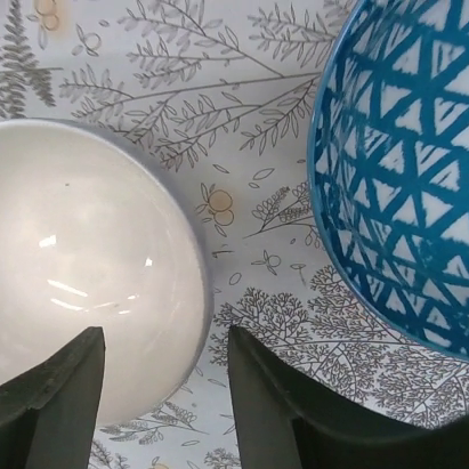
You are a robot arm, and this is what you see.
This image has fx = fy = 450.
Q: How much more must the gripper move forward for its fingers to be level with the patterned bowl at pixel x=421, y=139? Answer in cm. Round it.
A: 5cm.
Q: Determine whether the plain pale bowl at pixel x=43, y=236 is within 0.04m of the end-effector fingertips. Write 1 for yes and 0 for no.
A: 0
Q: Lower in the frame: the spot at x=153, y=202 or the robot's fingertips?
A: The robot's fingertips are lower in the frame.
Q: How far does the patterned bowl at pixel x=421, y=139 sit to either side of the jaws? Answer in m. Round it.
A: That's 0.08m to the right.
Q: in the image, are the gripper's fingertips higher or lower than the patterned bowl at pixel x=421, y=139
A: The gripper's fingertips are lower in the image.
